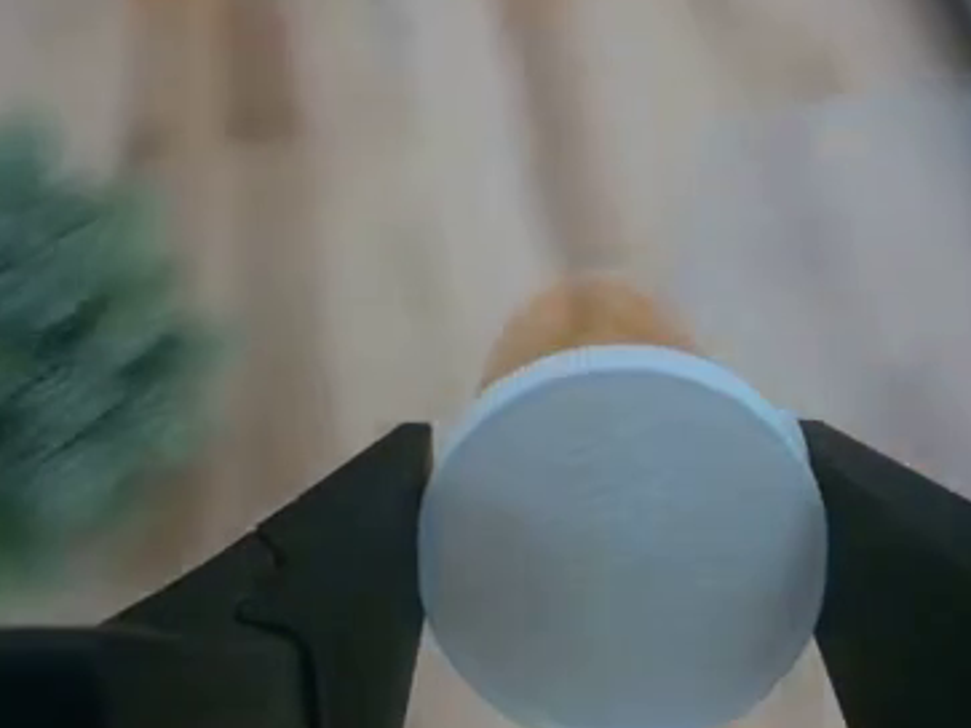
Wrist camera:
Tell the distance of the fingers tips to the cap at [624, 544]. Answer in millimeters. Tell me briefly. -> Distance from the fingertips to the cap at [624, 544]: 17 mm.
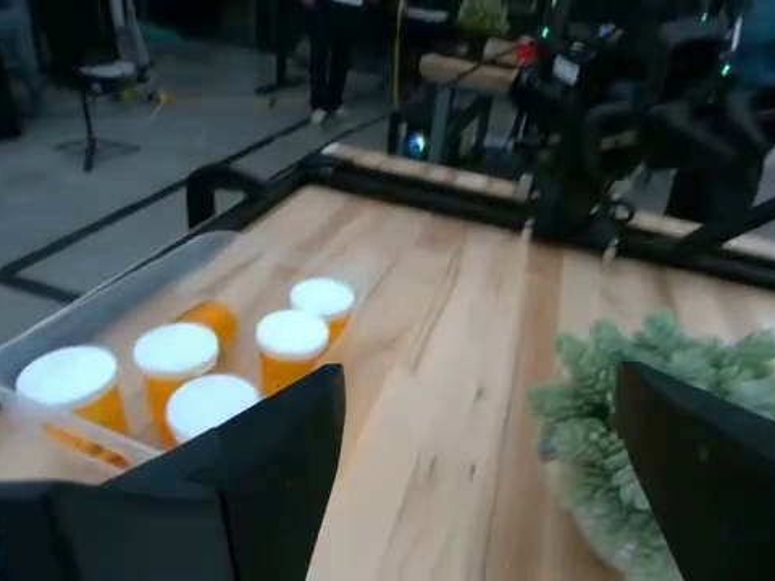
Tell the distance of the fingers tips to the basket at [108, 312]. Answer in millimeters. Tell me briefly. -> Distance from the fingertips to the basket at [108, 312]: 412 mm.
